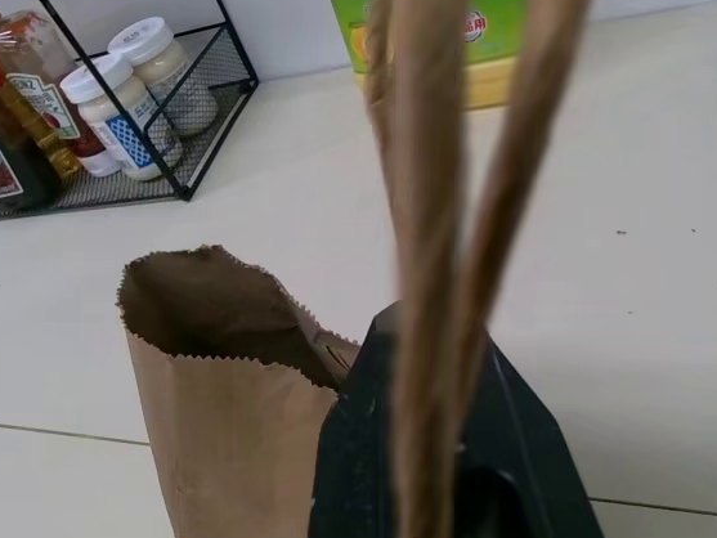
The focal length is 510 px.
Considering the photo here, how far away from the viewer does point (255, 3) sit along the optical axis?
49.1 centimetres

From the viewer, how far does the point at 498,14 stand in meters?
0.335

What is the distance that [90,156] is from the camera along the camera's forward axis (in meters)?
0.492

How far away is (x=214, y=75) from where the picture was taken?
52.9 centimetres

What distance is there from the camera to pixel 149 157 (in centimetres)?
45.3

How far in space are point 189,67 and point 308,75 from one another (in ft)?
0.426

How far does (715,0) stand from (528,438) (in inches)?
19.48

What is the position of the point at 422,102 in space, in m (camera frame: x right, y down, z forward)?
(0.011, -0.029, 0.088)

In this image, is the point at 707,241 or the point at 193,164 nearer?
the point at 707,241

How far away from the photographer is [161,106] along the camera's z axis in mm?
440

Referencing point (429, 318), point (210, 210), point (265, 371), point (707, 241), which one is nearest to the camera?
point (429, 318)

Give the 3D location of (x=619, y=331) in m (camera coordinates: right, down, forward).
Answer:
(0.123, 0.029, 0.237)

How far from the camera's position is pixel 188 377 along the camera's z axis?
0.112m

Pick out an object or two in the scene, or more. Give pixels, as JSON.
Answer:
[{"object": "thin twine handles", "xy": [456, 153]}]

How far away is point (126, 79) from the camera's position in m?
0.422

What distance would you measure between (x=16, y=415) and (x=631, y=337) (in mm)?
358

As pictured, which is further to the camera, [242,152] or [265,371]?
[242,152]

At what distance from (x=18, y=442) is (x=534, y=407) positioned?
337mm
